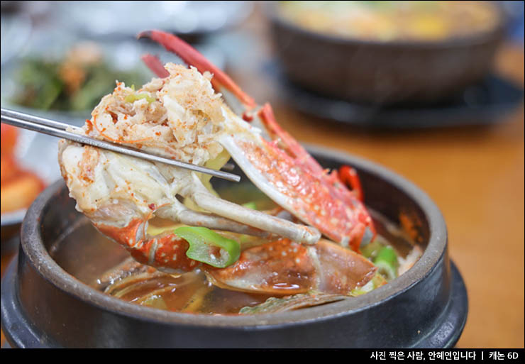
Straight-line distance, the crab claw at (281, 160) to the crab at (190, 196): 4 centimeters.
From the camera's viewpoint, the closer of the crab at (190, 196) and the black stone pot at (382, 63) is the crab.
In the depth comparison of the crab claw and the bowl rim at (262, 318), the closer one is the bowl rim.
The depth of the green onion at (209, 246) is 33 centimeters.
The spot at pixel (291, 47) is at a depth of 67 centimeters.
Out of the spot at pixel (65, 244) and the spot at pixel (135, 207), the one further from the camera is the spot at pixel (65, 244).
